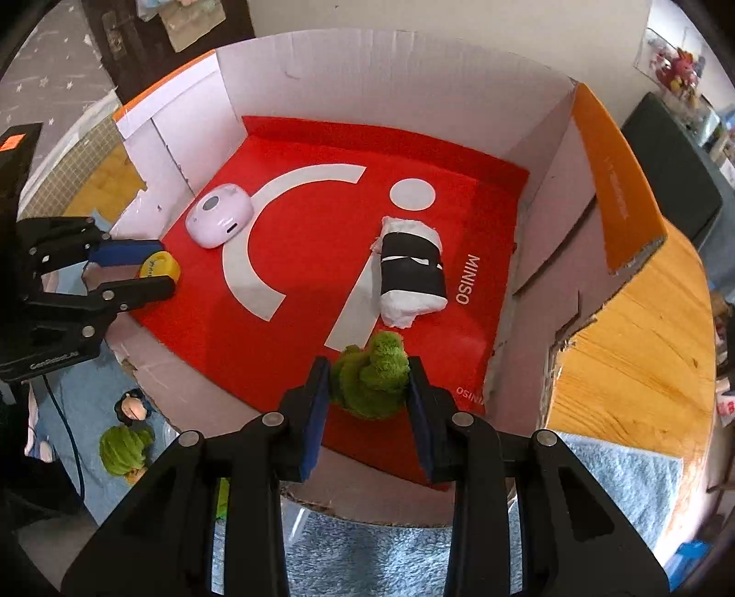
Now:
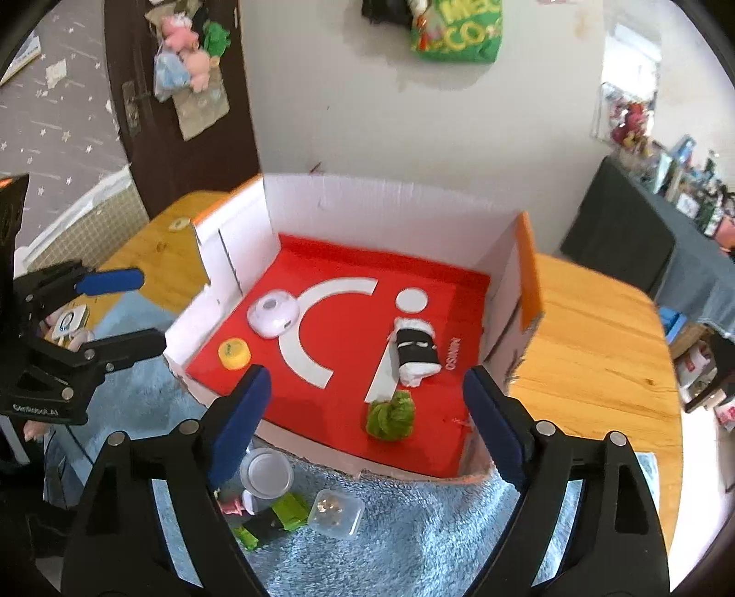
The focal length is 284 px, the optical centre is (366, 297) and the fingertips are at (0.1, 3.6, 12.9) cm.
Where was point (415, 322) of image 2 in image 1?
[413, 225]
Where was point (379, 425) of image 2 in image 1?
[342, 391]
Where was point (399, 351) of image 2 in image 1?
[383, 268]
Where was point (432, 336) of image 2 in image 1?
[437, 248]
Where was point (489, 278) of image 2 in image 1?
[528, 174]
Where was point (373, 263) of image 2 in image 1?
[362, 144]
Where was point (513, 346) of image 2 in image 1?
[577, 286]
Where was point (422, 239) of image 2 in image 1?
[431, 111]
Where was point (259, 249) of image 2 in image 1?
[215, 139]
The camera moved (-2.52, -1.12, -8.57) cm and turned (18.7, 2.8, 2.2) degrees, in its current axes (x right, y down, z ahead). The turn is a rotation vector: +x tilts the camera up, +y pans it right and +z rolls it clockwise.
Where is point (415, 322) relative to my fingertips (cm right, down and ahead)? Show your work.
Same point in image 1: (413, 225)
Lens distortion: small
Without the rotation = (413, 225) rotated by (-18.7, -2.8, -2.2) degrees = (397, 318)
Disparity in x = 397 - 415 = -18 px
Pixels from centre = 397 - 366 = 31 px
Depth = (focal length * move right - pixels from centre * move ahead) / disparity = (284 * (-2.52) - 31 * (-8.57)) / (-18) = (-715.68 - (-265.67)) / (-18) = -450.01 / (-18) = 25.0 cm
Right of the camera = (x - centre x) * depth / focal length = (415 - 366) * 25.0 / 284 = 4.3 cm
Down from the camera = (y - centre y) * depth / focal length = (322 - 297) * 25.0 / 284 = 2.2 cm
From the fingertips = (right, down, depth) - fingertips = (4.3, 2.2, 25.0) - (0.1, 3.6, 12.9) = (4.2, -1.4, 12.1) cm
Between the fingers? no
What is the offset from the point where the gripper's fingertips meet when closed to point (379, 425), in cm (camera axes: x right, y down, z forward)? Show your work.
Same point in image 1: (342, 391)
Lens distortion: small
Without the rotation = (342, 391) rotated by (-18.7, -2.8, -2.2) degrees = (328, 514)
Disparity in y = 514 - 425 = 89 px
Pixels from centre = 514 - 297 = 217 px
Depth = (focal length * move down - pixels from centre * move ahead) / disparity = (284 * (-1.12) - 217 * (-8.57)) / 89 = (-318.08 - (-1859.69)) / 89 = 1541.61 / 89 = 17.3 cm
Right of the camera ≈ 0.9 cm
Down from the camera ≈ 8.4 cm
From the fingertips = (right, down, depth) - fingertips = (0.9, 8.4, 17.3) - (0.1, 3.6, 12.9) = (0.8, 4.8, 4.4) cm
Between the fingers? no
